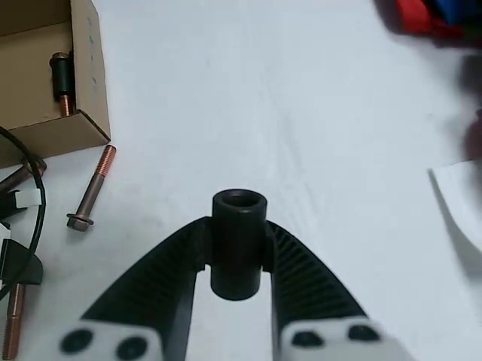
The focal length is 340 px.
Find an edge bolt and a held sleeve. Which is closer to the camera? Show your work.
Edge bolt: pixel (12, 323), depth: about 24.8 cm
Held sleeve: pixel (238, 256), depth: about 12.8 cm
Compare the depths: 12.8 < 24.8
Closer to the camera: held sleeve
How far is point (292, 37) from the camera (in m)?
0.326
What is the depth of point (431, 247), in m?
0.254
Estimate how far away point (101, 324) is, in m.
0.079
